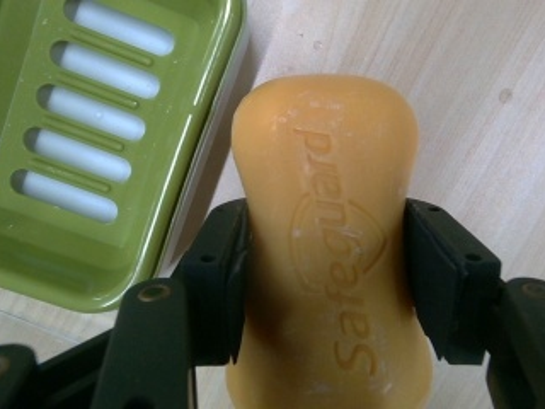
Prompt: How much distance separates the camera from the point at column 474, row 43 (mm)?
Response: about 154 millimetres

Prompt: In the actual world, the point at column 225, row 326 is how far from the orange soap bar @ column 329, row 230 (mm)?
Response: about 29 millimetres

Prompt: Relative to the camera, is the orange soap bar @ column 329, row 230 farther off than the green soap dish @ column 55, row 128? Reply YES or NO.
Response: NO

Prompt: I want to know how far the point at column 261, row 392 is from the camera. Use mm.
Response: about 84 millimetres

Prompt: Depth to the point at column 91, row 137, please. Use mm.
Response: about 150 millimetres

Prompt: If you measured from the camera, would the point at column 348, row 99 or the point at column 131, row 368 be closer?
Response: the point at column 131, row 368

Prompt: Let me know the depth of the point at column 225, row 326. Use mm.
Response: about 72 millimetres

